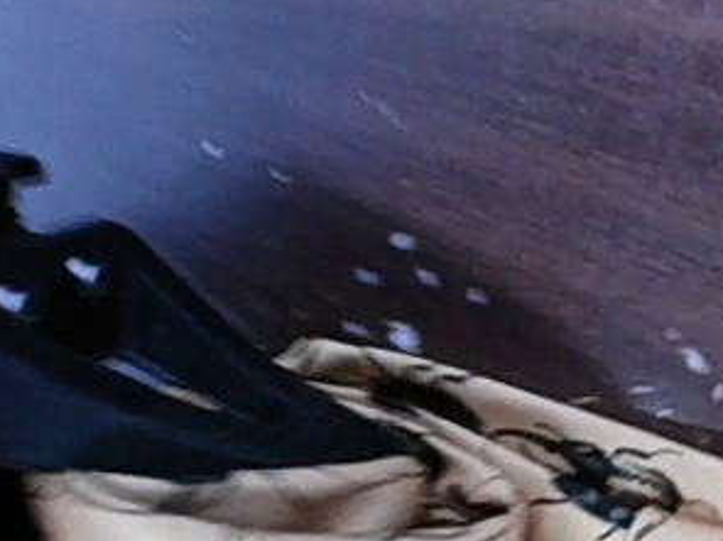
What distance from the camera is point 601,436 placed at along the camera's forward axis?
108 millimetres

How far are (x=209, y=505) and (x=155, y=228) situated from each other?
100 millimetres

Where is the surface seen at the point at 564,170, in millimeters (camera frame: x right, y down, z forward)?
(28, -14, 110)

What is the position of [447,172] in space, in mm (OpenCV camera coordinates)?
(13, -15, 125)

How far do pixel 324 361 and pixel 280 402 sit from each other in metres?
0.03

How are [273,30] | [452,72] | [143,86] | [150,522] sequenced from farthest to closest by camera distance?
[143,86] > [273,30] > [452,72] > [150,522]

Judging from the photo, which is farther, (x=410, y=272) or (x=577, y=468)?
(x=410, y=272)

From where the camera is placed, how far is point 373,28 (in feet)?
0.44

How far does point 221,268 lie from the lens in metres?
0.17

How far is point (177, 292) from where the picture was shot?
0.14 metres

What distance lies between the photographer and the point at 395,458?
108 mm

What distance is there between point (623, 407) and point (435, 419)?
0.03 m

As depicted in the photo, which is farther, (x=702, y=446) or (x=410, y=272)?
(x=410, y=272)

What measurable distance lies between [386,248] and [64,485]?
63mm

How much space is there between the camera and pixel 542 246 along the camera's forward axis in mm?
114

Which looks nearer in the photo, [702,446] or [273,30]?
[702,446]

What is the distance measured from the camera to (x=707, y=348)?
0.10 meters

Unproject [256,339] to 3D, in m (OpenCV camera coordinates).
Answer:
(-0.021, 0.013, 0.161)

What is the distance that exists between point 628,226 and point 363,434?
0.04 m

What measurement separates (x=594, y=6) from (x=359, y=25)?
0.04m

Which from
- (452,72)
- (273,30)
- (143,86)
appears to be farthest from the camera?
(143,86)

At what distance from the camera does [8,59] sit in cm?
24.4

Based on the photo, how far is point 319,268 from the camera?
14.7 cm
